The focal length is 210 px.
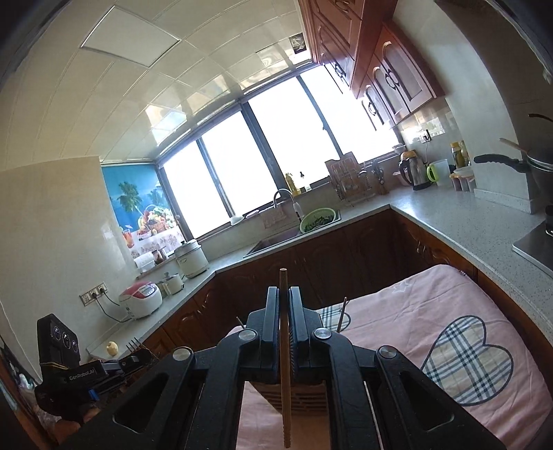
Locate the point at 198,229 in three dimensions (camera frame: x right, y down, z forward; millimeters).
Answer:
(-913, -84, 2240)

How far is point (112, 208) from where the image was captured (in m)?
1.43

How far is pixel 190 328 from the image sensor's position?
115.5cm

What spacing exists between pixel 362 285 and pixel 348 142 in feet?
4.00

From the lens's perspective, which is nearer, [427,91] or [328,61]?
[427,91]

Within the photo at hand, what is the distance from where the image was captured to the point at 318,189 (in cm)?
173.6

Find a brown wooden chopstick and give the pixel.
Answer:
[284,367]

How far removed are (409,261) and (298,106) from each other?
1615mm

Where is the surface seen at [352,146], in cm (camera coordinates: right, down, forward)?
(63.7, -80.3, 169.1)

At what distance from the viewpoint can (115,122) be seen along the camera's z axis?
1083mm

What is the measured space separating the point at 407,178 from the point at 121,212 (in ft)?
7.63

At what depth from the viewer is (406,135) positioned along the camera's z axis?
4.634ft

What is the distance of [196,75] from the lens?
1144 millimetres

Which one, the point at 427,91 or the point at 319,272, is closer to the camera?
the point at 427,91

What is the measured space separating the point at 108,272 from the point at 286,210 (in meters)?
1.57

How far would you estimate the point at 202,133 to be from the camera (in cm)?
195.4

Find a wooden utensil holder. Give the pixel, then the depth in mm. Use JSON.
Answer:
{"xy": [297, 398], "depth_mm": 253}

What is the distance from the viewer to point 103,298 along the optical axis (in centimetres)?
106.6

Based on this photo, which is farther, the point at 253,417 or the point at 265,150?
the point at 265,150
